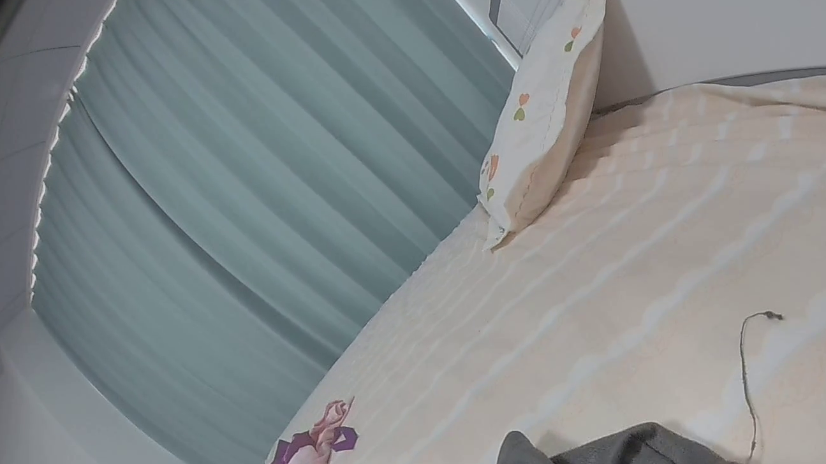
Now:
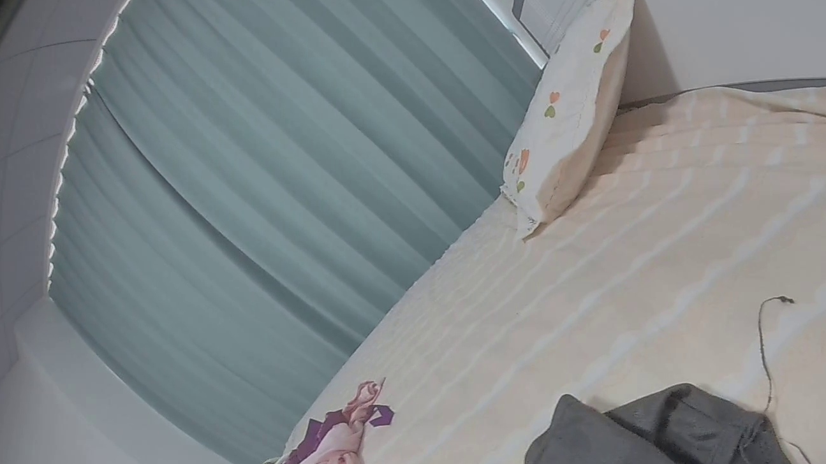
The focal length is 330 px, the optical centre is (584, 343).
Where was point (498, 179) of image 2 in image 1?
[475, 188]
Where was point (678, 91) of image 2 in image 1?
[655, 91]
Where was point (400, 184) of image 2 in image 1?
[378, 194]
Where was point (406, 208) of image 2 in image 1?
[384, 219]
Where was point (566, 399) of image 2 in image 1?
[513, 437]
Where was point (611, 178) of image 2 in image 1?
[584, 183]
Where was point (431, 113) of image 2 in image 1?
[408, 121]
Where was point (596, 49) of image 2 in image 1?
[567, 47]
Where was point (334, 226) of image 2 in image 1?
[311, 238]
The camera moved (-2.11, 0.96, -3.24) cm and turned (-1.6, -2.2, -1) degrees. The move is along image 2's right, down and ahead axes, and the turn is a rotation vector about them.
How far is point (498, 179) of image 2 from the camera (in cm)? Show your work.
In image 1: (475, 188)
Lens distortion: too large to triangulate
Estimated depth ≈ 135.6 cm
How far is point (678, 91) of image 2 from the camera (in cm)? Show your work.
In image 1: (655, 91)
Lens distortion: too large to triangulate
Estimated depth ≈ 49.1 cm
